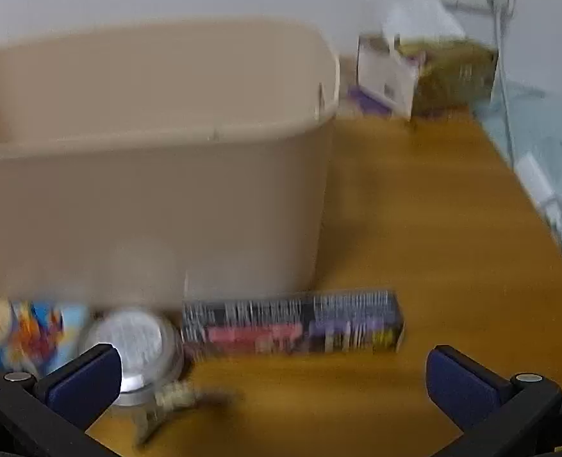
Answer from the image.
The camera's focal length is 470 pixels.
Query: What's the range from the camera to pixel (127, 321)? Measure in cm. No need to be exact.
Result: Close to 23 cm.
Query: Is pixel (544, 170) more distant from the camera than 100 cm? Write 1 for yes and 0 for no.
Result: 0
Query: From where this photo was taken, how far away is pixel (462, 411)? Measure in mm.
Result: That's 107 mm.
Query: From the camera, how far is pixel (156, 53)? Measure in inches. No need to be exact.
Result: It's roughly 14 in from the lens.
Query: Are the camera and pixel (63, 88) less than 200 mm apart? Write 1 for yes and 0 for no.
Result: 0
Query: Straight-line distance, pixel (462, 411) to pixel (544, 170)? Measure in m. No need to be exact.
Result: Approximately 0.47 m.
